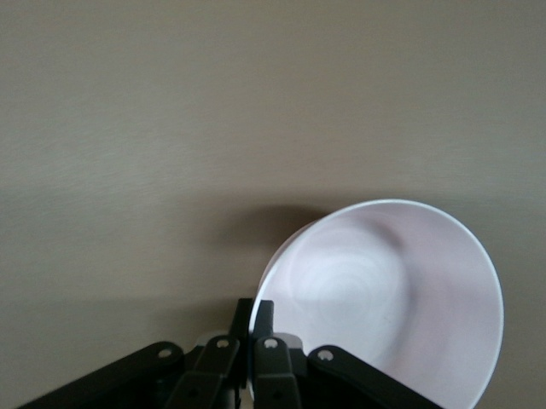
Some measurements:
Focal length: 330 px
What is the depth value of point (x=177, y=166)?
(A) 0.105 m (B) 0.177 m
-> B
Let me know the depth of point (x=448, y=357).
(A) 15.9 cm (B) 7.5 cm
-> A
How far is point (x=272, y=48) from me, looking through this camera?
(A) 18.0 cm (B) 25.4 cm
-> A
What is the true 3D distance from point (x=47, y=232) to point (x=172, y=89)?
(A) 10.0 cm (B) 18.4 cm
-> A
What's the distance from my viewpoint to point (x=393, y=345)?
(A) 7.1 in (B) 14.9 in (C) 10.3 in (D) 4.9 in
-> A
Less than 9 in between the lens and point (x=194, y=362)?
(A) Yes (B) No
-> A
